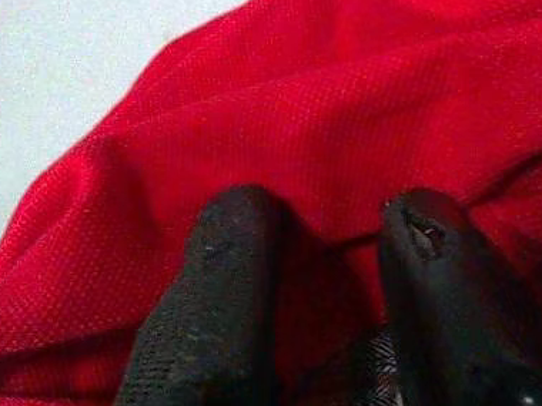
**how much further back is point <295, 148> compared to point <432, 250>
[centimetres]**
2.2 cm.

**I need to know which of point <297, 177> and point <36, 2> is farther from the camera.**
Point <36, 2>.

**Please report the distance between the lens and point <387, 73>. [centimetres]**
9.0 cm.

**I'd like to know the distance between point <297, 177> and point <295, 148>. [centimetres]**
0.5 cm.

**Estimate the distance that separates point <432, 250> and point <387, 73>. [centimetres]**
3.1 cm.

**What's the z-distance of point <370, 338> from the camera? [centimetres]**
9.7 cm.

